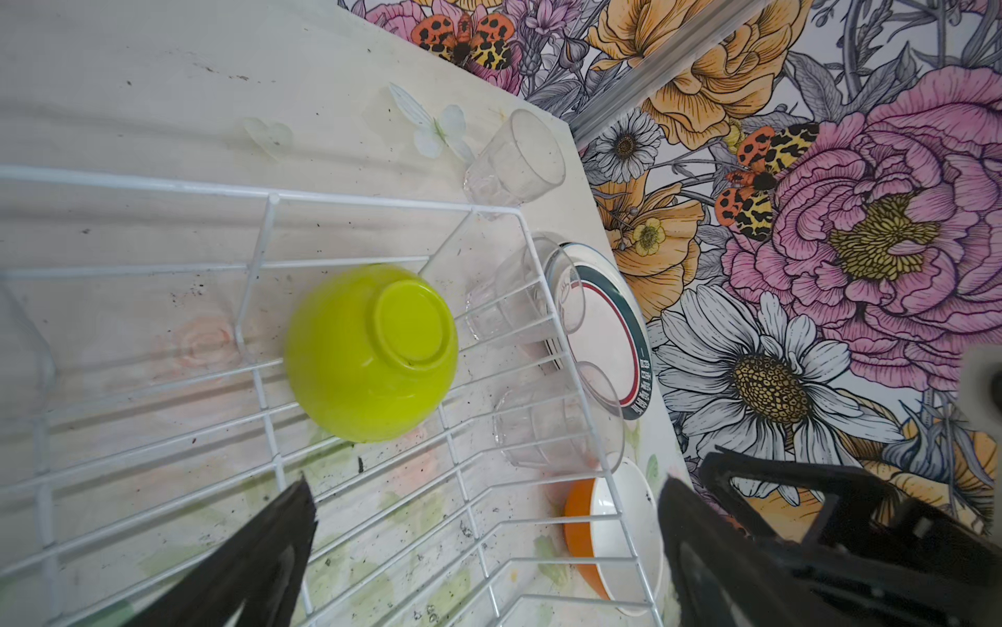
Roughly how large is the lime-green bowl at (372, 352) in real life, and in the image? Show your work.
True size ≈ 9.6 cm
Opposite edges: (311, 292), (431, 412)
Size in pixels = √((431 - 311)² + (412 - 292)²) = 170 px
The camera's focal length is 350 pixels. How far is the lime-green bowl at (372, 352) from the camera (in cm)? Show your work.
Depth = focal length · true size / size in pixels = 350 · 9.6 / 170 = 19.8 cm
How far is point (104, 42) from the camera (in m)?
0.22
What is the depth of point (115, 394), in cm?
17.6
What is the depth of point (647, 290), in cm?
65.2
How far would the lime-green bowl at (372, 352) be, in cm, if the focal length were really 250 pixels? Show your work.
Depth = focal length · true size / size in pixels = 250 · 9.6 / 170 = 14.1 cm
